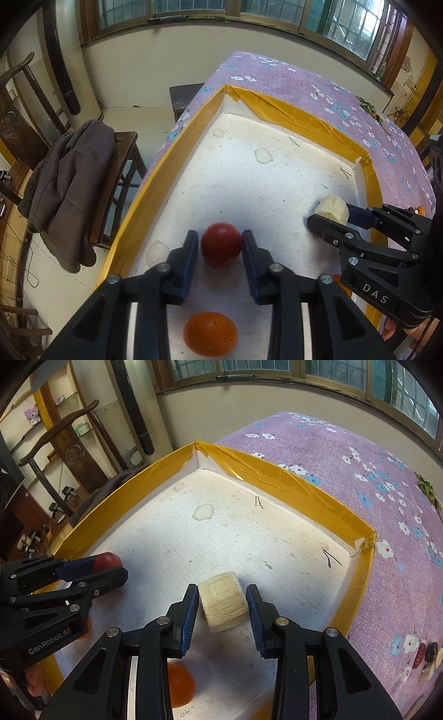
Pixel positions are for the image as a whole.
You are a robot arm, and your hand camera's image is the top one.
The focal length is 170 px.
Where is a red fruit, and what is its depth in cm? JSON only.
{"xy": [221, 245], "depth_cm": 10.3}
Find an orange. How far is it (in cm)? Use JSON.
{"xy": [210, 336], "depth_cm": 7.2}
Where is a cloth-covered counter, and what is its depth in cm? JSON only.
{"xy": [276, 77], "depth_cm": 31.9}
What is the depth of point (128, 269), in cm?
9.7
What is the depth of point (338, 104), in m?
0.319
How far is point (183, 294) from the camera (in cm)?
6.6
